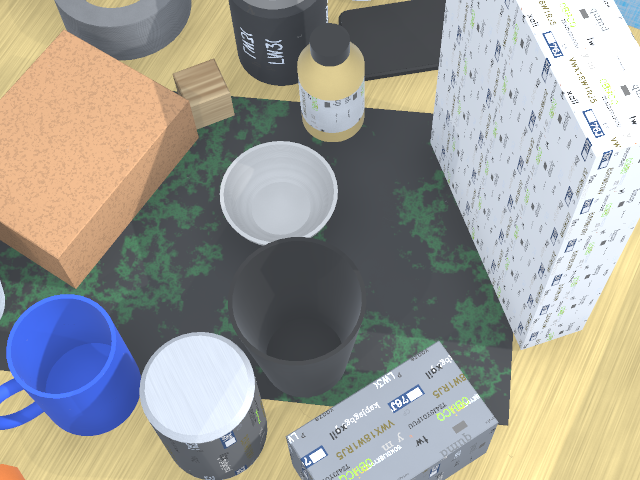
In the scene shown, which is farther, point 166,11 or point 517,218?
point 166,11

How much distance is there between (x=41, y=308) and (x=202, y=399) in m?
0.139

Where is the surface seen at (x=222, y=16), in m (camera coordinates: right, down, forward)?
(-0.085, -0.195, 0.958)

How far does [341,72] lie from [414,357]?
8.99 inches

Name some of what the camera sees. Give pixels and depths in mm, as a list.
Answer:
- cup (298, 312): 820 mm

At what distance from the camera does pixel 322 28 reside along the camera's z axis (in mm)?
818

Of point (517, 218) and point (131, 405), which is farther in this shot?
point (131, 405)

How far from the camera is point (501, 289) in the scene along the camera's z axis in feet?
2.679

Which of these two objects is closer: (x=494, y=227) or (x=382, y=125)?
(x=494, y=227)

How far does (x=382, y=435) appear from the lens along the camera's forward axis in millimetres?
711

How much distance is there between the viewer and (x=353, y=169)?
2.909 ft

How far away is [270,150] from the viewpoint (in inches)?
34.17

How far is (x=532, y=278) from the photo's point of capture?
0.729 m

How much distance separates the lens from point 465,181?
2.697 feet

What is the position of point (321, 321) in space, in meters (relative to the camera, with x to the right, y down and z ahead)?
(0.001, 0.061, 0.827)

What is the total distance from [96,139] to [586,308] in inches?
15.17

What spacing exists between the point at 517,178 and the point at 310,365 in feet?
0.581

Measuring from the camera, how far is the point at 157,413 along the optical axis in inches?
27.22
